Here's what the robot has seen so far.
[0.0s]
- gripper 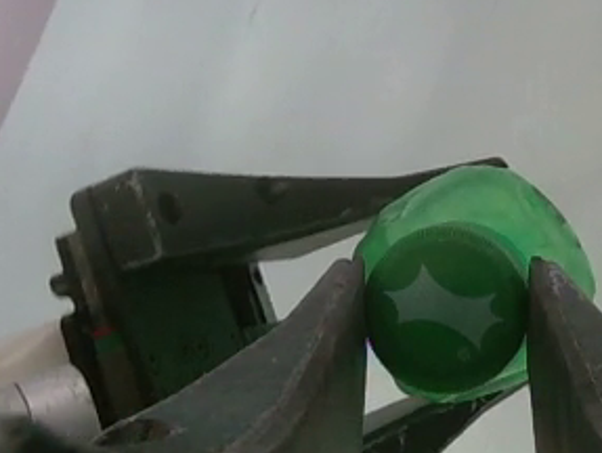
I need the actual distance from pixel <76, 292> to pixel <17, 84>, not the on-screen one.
That's roughly 719 millimeters.
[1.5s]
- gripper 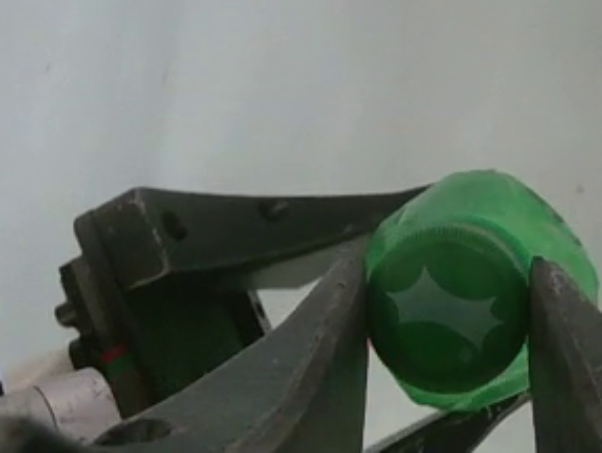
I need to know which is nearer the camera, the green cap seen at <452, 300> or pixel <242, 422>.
I'd say pixel <242, 422>.
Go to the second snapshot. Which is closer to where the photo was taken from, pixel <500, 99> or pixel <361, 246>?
That would be pixel <361, 246>.
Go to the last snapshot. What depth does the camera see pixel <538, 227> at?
I'd estimate 173 millimeters.
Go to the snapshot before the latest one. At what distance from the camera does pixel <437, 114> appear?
It's roughly 520 millimeters from the lens.
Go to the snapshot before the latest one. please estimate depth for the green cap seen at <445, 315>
141 millimeters, roughly.
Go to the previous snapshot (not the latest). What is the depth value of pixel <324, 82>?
Roughly 584 millimeters from the viewpoint.
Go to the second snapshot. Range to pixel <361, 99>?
Roughly 523 millimeters from the viewpoint.
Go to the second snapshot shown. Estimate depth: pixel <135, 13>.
Around 676 millimeters.
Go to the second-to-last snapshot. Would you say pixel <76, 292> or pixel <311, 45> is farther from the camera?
Pixel <311, 45>, I'd say.
